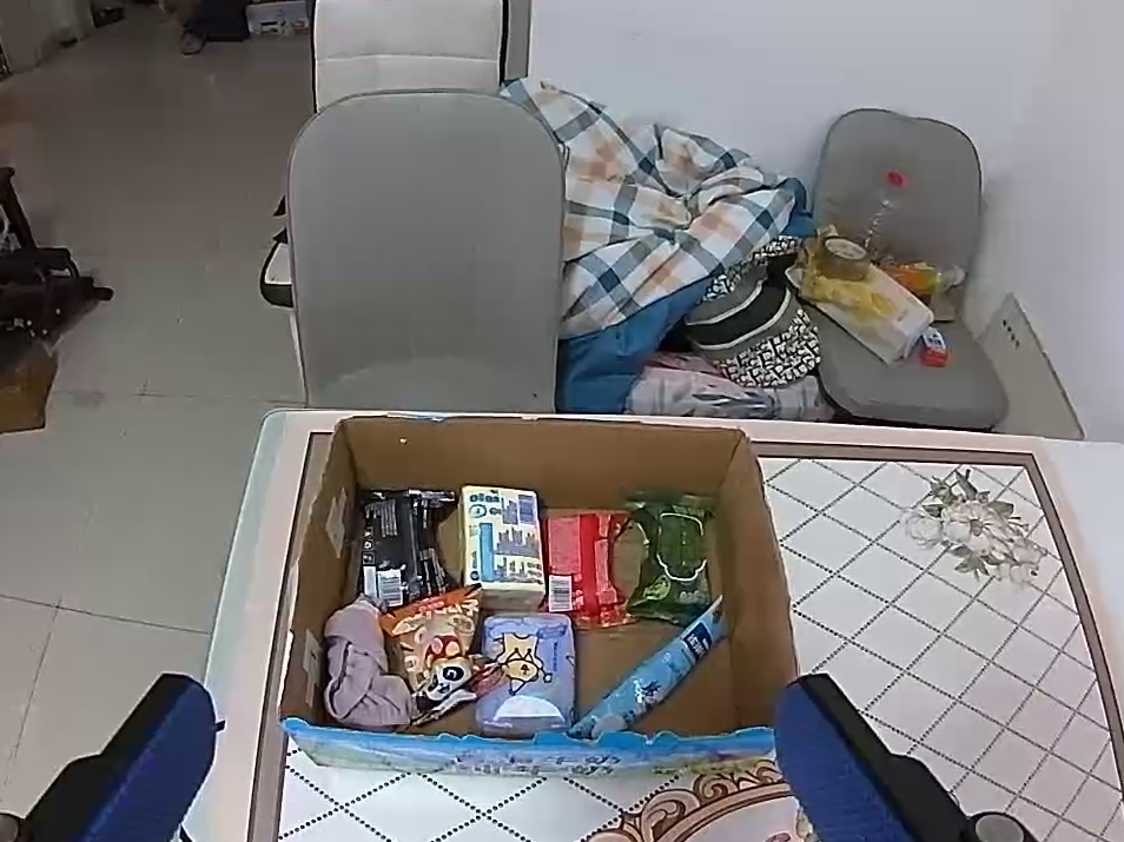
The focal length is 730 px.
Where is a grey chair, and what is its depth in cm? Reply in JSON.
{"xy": [428, 262], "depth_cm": 95.9}
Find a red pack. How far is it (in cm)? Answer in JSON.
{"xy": [587, 564], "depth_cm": 55.1}
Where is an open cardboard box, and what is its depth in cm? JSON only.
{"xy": [764, 568], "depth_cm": 48.7}
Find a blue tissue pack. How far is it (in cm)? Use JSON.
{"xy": [528, 674], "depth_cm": 50.3}
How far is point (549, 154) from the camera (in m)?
0.857
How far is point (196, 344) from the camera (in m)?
1.718
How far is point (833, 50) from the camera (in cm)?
99.5
